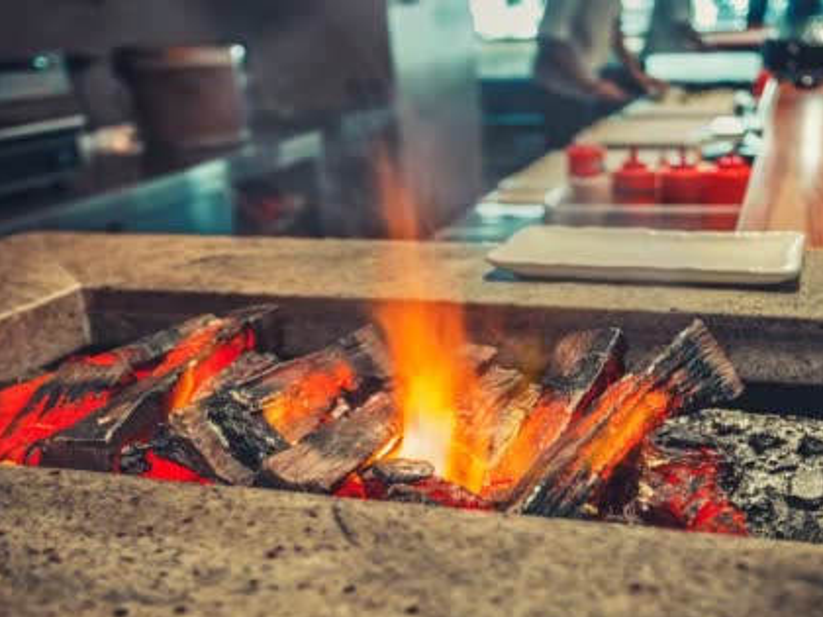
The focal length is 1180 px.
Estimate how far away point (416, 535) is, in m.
0.66
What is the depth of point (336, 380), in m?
0.94
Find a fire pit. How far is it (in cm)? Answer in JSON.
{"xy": [410, 422], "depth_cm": 94.2}
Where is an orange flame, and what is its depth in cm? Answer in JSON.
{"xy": [426, 349], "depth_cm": 100.1}
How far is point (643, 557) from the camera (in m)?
0.63
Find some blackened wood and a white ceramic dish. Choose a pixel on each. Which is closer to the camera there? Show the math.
Blackened wood: pixel (157, 390), depth ≈ 89.9 cm
White ceramic dish: pixel (651, 257), depth ≈ 101.1 cm
Comparison: 89.9 < 101.1
Closer: blackened wood
